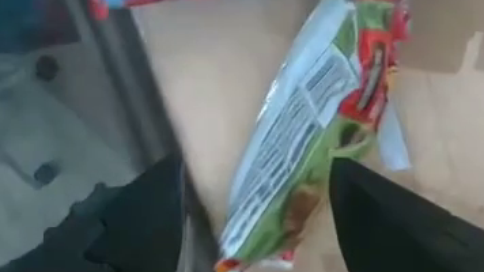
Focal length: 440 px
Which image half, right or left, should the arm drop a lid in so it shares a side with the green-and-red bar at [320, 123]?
right
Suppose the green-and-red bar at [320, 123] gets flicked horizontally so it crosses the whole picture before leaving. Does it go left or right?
left
